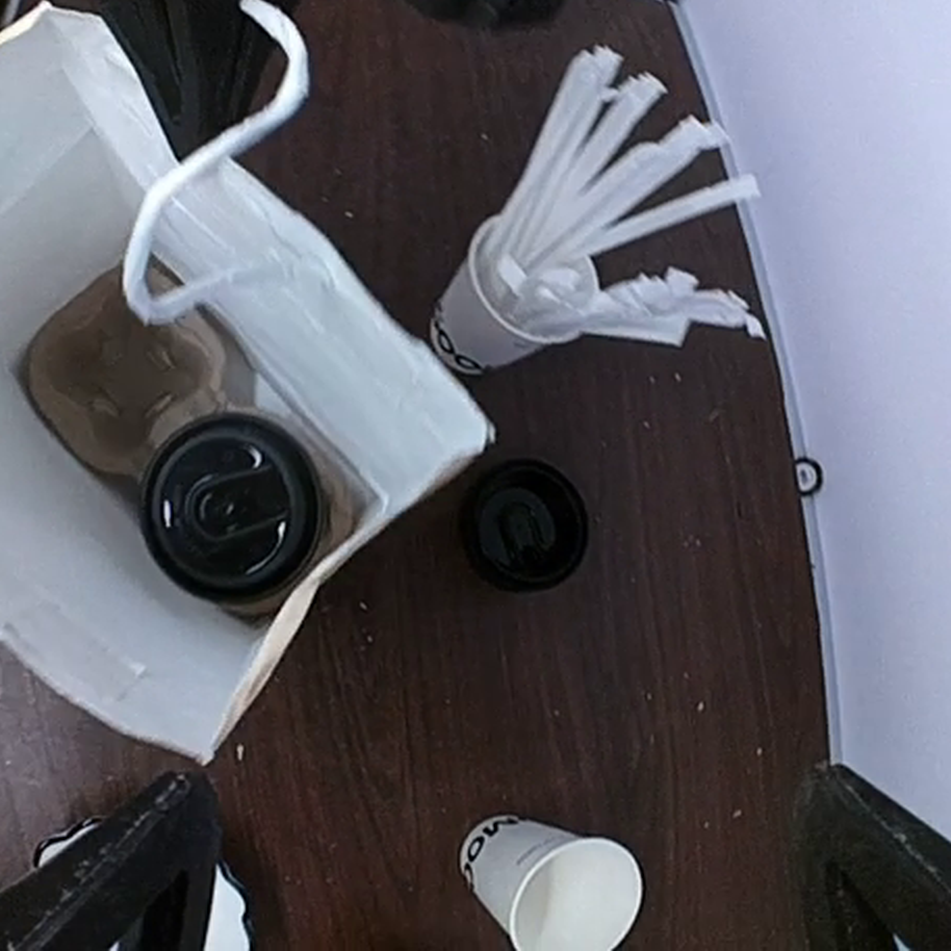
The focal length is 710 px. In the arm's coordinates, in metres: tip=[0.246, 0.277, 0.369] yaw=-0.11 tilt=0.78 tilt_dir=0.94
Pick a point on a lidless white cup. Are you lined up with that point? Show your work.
Lidless white cup: at (560, 889)
Where the gripper would land, going straight down: (249, 667)
Gap right in the image ≈ 0.169 m
Gap up in the image ≈ -0.139 m
Image right, in the arm's axes = (cos(yaw), sin(yaw)) = (cos(-0.11), sin(-0.11)) = (0.994, -0.110)
Image up, in the arm's axes = (-sin(yaw), cos(yaw)) = (0.110, 0.994)
Move = gap right × image right + gap up × image up = 0.169 × (0.994, -0.110) + (-0.139) × (0.110, 0.994) = (0.153, -0.157) m
Goal = tip + move = (0.246, 0.277) + (0.153, -0.157) = (0.399, 0.120) m
Length of the move = √(0.153² + (-0.157)²) = 0.219 m
Lined up (within 0.02 m)? 0.219 ≥ 0.02, so no
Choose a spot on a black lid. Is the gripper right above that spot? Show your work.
Black lid: at (523, 515)
Where the gripper would land, going straight down: (249, 667)
Gap right in the image ≈ 0.182 m
Gap up in the image ≈ 0.104 m
Image right, in the arm's axes = (cos(yaw), sin(yaw)) = (cos(-0.11), sin(-0.11)) = (0.994, -0.110)
Image up, in the arm's axes = (-sin(yaw), cos(yaw)) = (0.110, 0.994)
Move = gap right × image right + gap up × image up = 0.182 × (0.994, -0.110) + 0.104 × (0.110, 0.994) = (0.192, 0.083) m
Goal = tip + move = (0.246, 0.277) + (0.192, 0.083) = (0.438, 0.360) m
Length of the move = √(0.192² + 0.083²) = 0.209 m
Lined up (within 0.02 m)? 0.209 ≥ 0.02, so no
